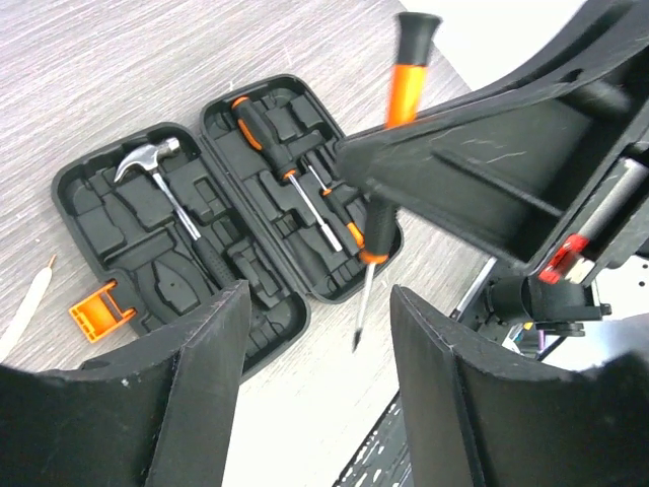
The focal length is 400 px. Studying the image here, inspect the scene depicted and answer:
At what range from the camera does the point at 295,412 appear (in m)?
0.416

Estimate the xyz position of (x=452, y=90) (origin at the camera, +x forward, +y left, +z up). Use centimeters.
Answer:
(61.6, -20.0, 24.1)

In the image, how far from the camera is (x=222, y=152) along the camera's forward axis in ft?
1.353

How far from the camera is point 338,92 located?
0.525 metres

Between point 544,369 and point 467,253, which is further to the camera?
point 467,253

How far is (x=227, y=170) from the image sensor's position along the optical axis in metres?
0.409

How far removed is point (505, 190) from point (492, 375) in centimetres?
9.7

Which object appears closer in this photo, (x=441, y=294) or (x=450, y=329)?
(x=450, y=329)

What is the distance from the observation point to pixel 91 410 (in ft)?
0.165

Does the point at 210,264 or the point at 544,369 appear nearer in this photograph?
the point at 544,369

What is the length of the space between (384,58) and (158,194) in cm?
38.2

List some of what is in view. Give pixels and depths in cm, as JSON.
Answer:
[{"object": "table", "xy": [91, 61], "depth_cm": 40.7}, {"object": "hammer", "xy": [147, 157], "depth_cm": 38.5}, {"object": "tool case", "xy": [110, 218], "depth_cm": 36.5}, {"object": "pale stick", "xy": [28, 302], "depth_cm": 34.2}]

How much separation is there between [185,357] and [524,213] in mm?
129

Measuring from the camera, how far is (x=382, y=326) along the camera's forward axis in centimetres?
47.9

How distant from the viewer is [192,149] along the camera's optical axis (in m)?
0.410

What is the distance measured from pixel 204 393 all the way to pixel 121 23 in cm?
47.4

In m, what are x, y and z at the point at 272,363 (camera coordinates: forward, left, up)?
(0.417, 0.055, -0.124)

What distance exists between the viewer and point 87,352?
13.90 inches
